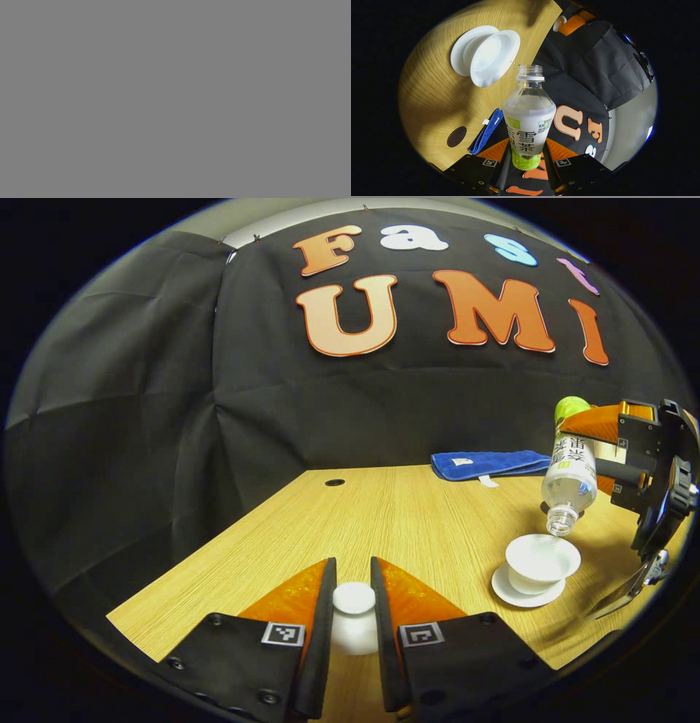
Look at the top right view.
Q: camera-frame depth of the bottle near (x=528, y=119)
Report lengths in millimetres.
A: 76 mm
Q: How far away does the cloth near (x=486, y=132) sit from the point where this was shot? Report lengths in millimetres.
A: 426 mm
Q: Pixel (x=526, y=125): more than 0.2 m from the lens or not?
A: no
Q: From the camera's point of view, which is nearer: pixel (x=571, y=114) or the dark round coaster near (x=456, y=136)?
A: the dark round coaster near (x=456, y=136)
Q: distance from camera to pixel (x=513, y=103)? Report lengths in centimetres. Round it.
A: 8 cm
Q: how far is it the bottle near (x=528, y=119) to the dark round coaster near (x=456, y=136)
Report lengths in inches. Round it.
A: 10 in
